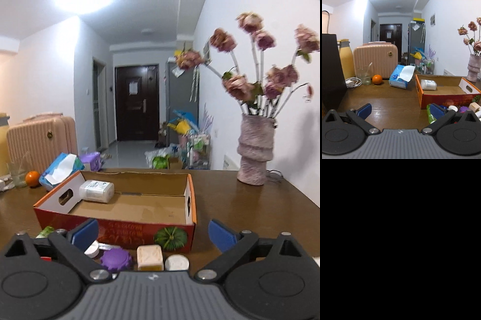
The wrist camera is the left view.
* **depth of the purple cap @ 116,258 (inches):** 10.5
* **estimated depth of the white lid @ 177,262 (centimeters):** 26.8
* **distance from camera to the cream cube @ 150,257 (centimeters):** 25.6
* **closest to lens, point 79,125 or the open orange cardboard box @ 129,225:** open orange cardboard box @ 129,225
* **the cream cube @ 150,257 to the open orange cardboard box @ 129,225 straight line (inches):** 2.6
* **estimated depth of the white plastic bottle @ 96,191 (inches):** 18.2
